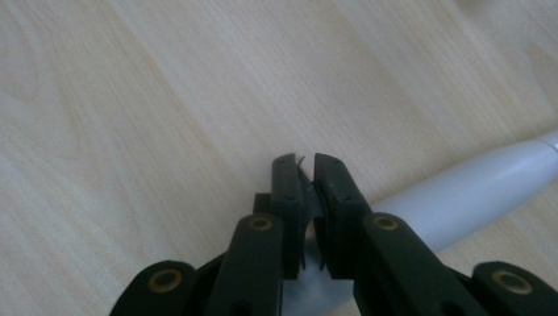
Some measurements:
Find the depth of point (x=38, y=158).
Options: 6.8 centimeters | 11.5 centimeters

11.5 centimeters

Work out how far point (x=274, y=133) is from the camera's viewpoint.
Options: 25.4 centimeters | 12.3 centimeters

12.3 centimeters

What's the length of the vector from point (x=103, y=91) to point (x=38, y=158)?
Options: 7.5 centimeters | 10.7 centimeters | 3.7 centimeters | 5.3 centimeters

3.7 centimeters

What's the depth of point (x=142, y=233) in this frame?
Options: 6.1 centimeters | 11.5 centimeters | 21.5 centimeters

11.5 centimeters

